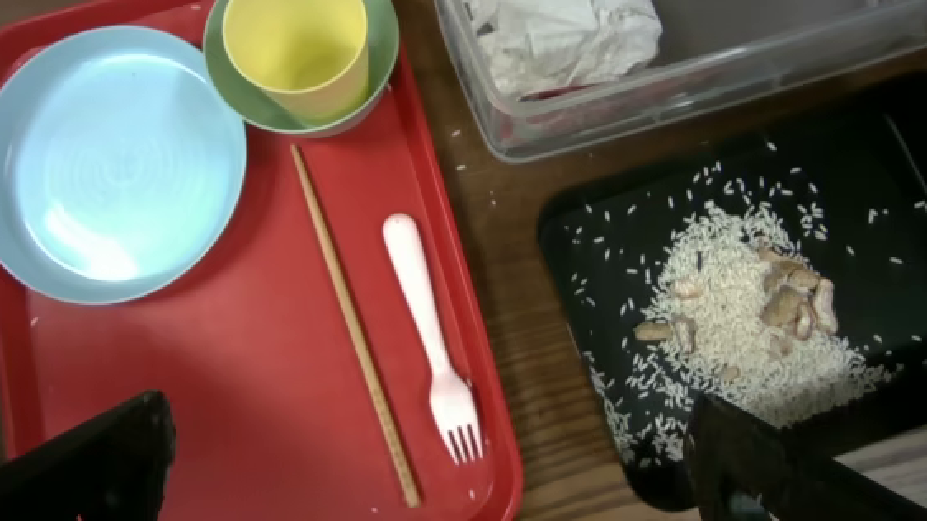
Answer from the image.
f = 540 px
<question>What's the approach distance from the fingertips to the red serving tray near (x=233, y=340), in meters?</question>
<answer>0.206</answer>
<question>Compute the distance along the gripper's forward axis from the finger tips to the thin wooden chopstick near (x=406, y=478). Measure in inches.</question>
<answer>6.1</answer>
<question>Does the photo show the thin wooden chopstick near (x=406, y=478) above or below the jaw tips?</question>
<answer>below</answer>
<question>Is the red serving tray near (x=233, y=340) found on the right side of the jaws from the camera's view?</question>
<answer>no</answer>
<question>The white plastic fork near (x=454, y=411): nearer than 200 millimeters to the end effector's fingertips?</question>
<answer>no</answer>
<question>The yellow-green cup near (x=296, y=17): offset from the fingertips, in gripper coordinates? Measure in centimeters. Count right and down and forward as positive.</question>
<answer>[-7.5, -5.2, 24.4]</answer>
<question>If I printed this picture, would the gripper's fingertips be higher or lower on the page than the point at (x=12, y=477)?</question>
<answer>higher</answer>
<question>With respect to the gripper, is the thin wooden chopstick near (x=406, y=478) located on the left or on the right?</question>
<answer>left</answer>
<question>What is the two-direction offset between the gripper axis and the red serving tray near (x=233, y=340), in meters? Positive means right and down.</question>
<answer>[-0.126, 0.139]</answer>
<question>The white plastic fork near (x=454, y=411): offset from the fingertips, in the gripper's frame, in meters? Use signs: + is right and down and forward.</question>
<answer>[0.014, 0.164, 0.172]</answer>
